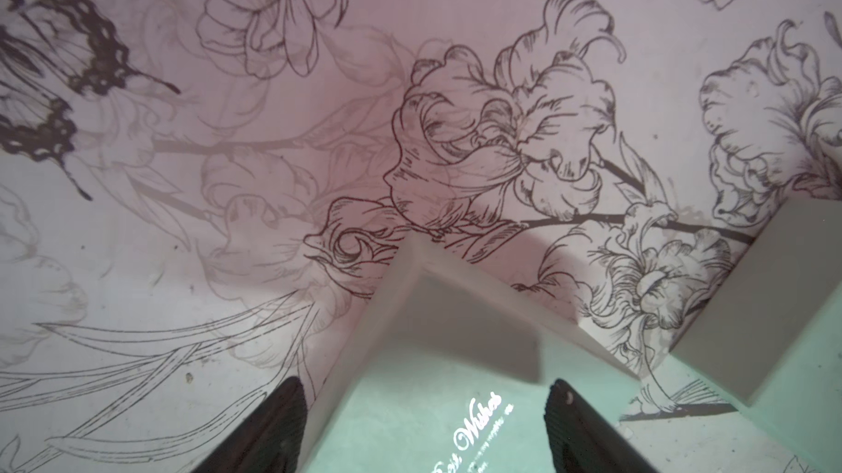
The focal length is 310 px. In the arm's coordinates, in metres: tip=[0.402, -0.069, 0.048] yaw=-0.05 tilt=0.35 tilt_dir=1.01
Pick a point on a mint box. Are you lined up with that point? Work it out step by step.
Mint box: at (425, 426)
Going straight down, the gripper lands at: (426, 394)
Gap right in the picture ≈ 0.000 m
Gap up in the picture ≈ -0.011 m
Picture right, in the arm's axes = (cos(yaw), sin(yaw)) = (cos(-0.05), sin(-0.05)) = (0.999, -0.050)
Picture up, in the arm's axes = (-sin(yaw), cos(yaw)) = (0.050, 0.999)
Move = gap right × picture right + gap up × picture up = 0.000 × (0.999, -0.050) + (-0.011) × (0.050, 0.999) = (-0.001, -0.011) m
New position = tip + move = (0.402, -0.069) + (-0.001, -0.011) = (0.401, -0.080) m
Length of the move = √((-0.001)² + (-0.011)²) = 0.011 m
Lined up (within 0.02 m)? 0.011 < 0.02, so yes
